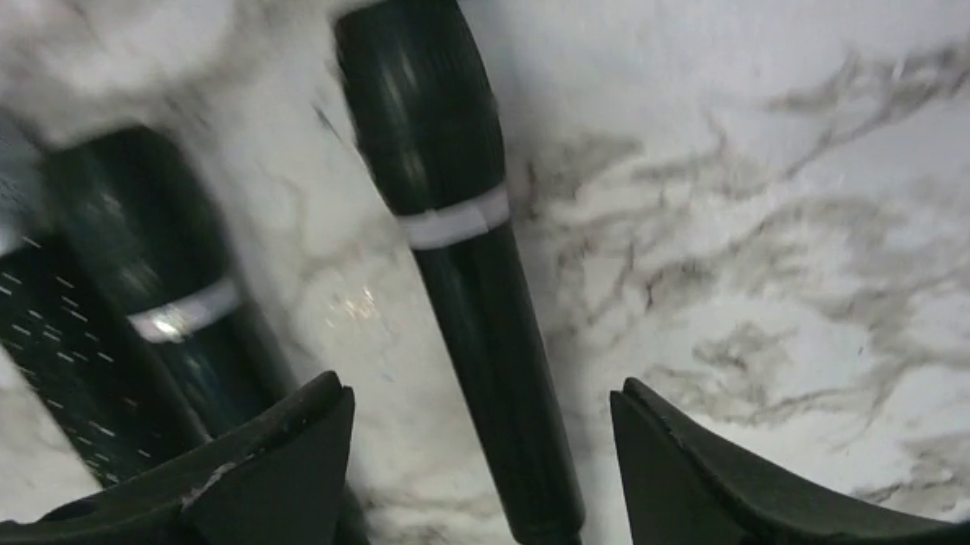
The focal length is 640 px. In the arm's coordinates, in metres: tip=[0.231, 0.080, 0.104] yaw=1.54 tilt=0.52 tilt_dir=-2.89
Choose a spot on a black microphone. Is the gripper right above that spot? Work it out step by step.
Black microphone: pixel (422, 104)
Where the gripper would land: (519, 294)
Error right in the picture ≈ -0.024 m
Error up in the picture ≈ 0.061 m
Picture right, in the arm's axes = (cos(yaw), sin(yaw)) = (cos(1.54), sin(1.54)) = (0.031, 1.000)
Picture up, in the arm's axes = (-sin(yaw), cos(yaw)) = (-1.000, 0.031)
Move = error right * picture right + error up * picture up = -0.024 * (0.031, 1.000) + 0.061 * (-1.000, 0.031) = (-0.062, -0.022) m
Goal = tip + move = (0.231, 0.080) + (-0.062, -0.022) = (0.169, 0.058) m
Length of the move = sqrt((-0.062)^2 + (-0.022)^2) = 0.066 m
Lined up (within 0.02 m)? 0.066 >= 0.02, so no
